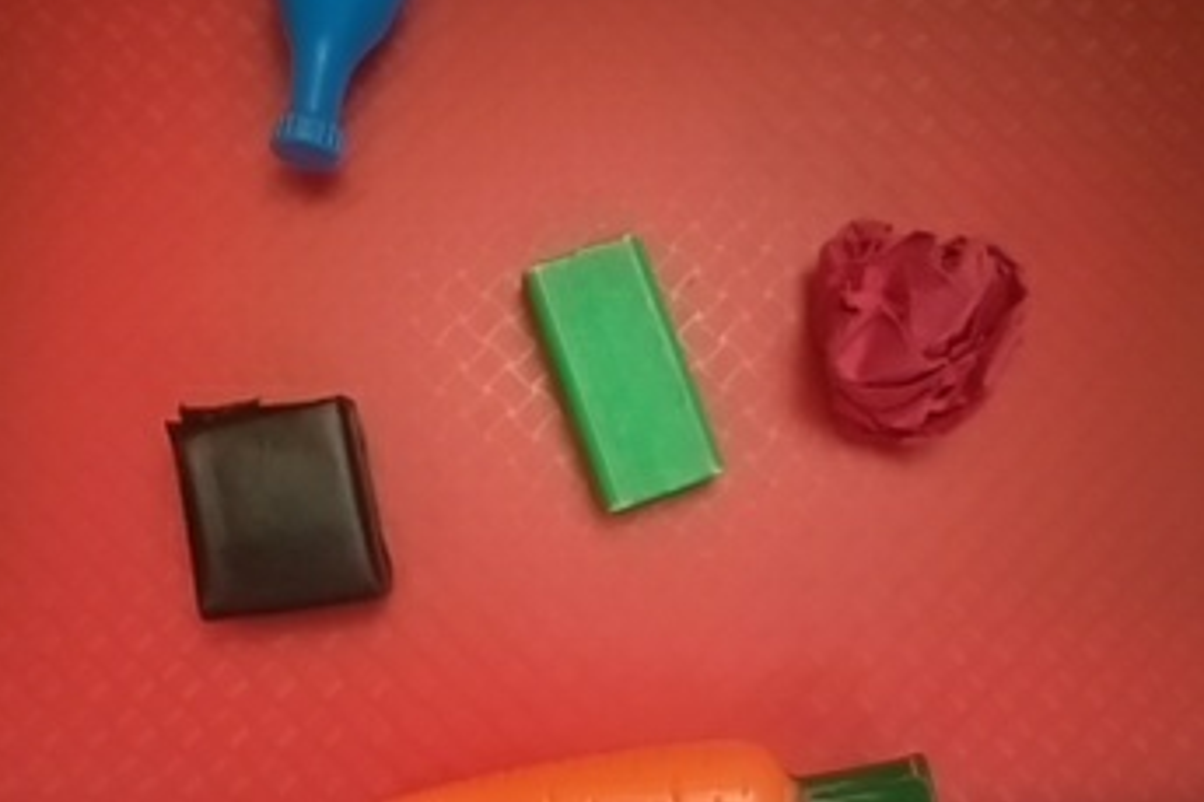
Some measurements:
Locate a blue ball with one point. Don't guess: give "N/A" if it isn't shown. N/A
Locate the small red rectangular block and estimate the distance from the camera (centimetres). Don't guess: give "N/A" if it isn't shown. N/A
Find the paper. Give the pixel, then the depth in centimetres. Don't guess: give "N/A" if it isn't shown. (911, 330), 27.3 centimetres
